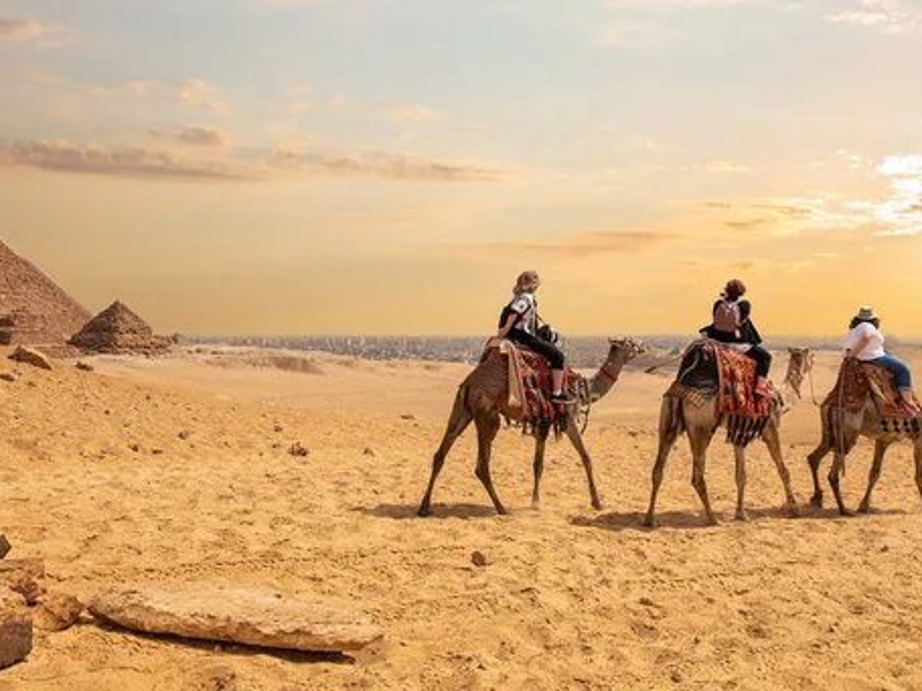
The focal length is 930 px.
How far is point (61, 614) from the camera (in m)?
5.58
